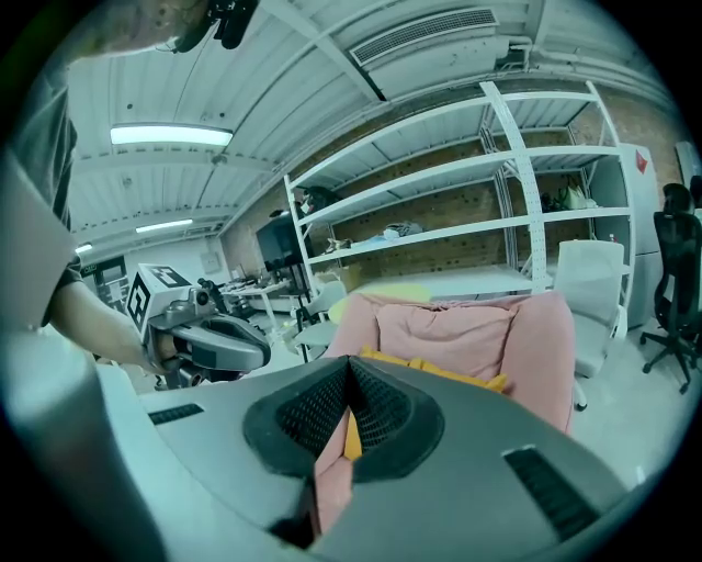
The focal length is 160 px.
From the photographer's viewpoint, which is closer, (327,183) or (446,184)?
(446,184)

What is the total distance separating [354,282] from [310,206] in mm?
865

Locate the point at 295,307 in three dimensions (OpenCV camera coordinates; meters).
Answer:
(-0.977, 0.518, 2.818)

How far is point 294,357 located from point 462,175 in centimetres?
243.7

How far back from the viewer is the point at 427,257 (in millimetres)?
1693

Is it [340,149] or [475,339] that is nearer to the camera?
[475,339]

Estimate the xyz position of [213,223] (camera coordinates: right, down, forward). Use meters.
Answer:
(-3.956, -1.586, 3.839)

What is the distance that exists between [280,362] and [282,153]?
3140 mm

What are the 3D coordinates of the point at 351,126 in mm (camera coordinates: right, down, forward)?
(6, -1886, 1639)

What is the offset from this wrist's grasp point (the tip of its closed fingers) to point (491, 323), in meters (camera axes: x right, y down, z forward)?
(0.330, 0.050, 0.201)

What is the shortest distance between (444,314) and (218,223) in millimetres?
5751

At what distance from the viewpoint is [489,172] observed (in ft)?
3.348

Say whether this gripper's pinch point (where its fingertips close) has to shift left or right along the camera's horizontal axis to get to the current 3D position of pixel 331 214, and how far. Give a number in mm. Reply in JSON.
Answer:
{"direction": "left", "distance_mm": 184}

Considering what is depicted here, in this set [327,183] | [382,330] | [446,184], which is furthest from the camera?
[327,183]

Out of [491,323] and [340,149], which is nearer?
[491,323]

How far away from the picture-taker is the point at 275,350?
1.972m

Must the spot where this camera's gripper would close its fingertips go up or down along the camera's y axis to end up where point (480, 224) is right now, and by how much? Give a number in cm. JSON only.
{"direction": "up", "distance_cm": 39.8}

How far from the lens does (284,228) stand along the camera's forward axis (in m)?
2.098

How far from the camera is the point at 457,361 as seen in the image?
0.338m

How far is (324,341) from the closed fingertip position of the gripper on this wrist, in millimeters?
1132

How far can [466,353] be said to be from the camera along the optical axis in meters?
0.328

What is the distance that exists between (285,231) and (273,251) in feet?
1.506

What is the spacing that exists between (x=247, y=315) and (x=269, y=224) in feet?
5.041

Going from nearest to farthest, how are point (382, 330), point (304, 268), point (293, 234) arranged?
point (382, 330) < point (293, 234) < point (304, 268)

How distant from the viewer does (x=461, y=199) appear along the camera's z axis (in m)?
1.363

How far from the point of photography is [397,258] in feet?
6.156

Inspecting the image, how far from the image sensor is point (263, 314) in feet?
11.857
